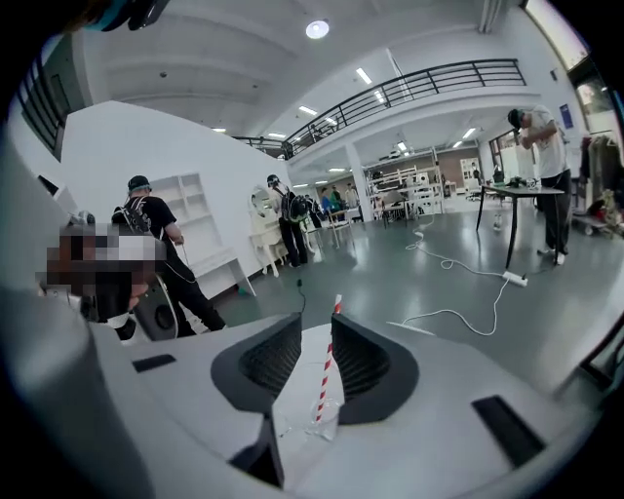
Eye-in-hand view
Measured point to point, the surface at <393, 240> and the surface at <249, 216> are 2.53 metres apart.
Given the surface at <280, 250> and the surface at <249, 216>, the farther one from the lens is the surface at <280, 250>.
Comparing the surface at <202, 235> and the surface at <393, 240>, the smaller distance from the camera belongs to the surface at <202, 235>.
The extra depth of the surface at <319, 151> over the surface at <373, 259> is 2.24 metres.
